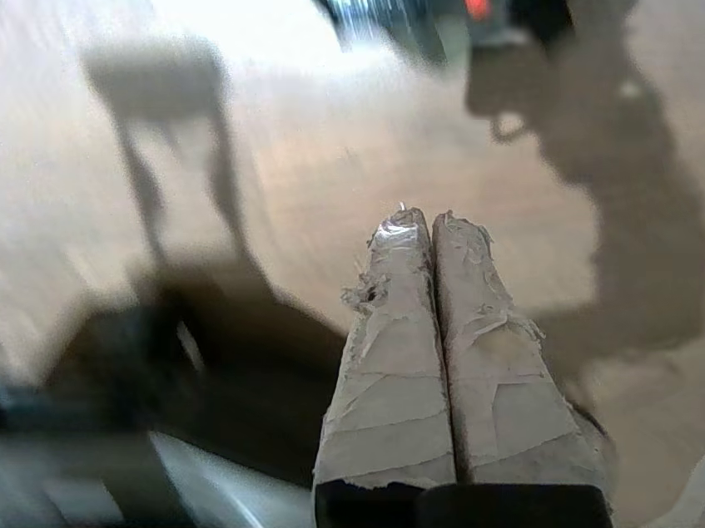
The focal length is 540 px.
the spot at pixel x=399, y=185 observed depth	560 millimetres.
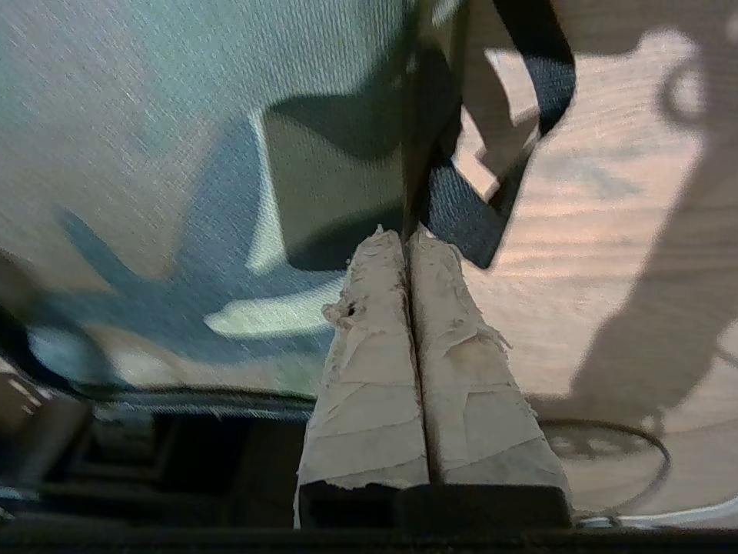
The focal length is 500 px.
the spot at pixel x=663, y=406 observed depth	521 millimetres.
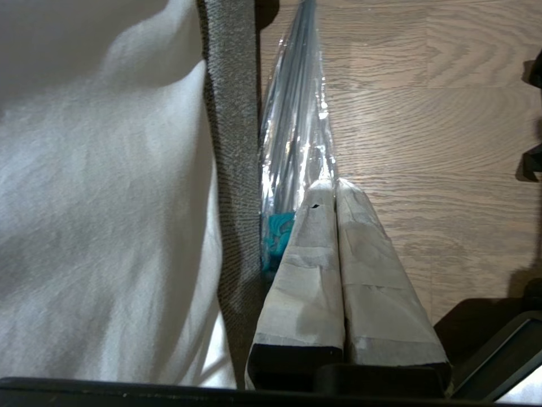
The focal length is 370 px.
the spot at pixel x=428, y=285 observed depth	563 millimetres.
